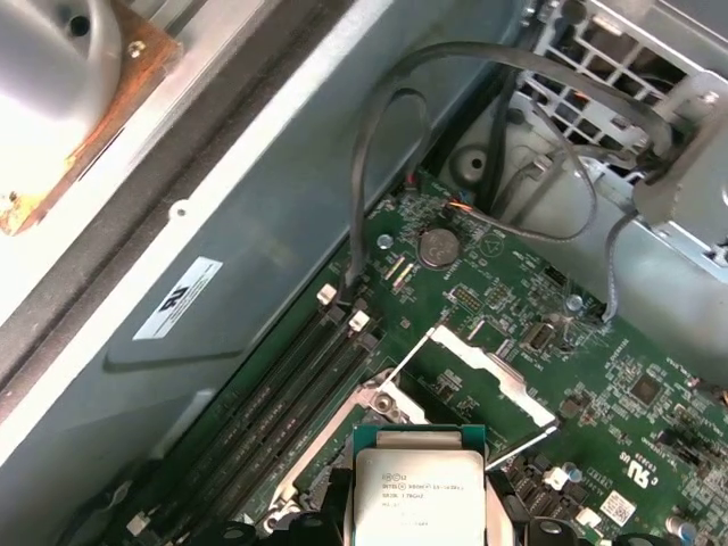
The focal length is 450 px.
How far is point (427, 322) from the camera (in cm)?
23.1
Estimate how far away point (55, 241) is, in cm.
27.3
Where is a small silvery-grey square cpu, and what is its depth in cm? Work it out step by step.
Position in the image: (415, 495)
Edges: (354, 497), (484, 497)
Size in the image = 484 - 354 = 130 px
Actual size ≈ 4.3 cm
Depth = focal length * actual size / size in the image = 450 * 4.3 / 130 = 14.9 cm
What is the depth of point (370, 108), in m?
0.14
